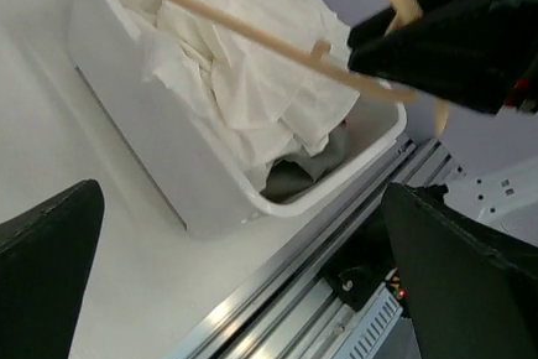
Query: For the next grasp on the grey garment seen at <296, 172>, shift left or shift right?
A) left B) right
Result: B) right
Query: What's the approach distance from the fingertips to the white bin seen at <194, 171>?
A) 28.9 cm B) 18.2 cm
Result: B) 18.2 cm
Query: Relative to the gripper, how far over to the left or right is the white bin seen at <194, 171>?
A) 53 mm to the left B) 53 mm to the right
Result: A) 53 mm to the left
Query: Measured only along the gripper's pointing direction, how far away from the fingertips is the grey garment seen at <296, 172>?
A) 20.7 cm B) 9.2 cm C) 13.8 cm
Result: A) 20.7 cm
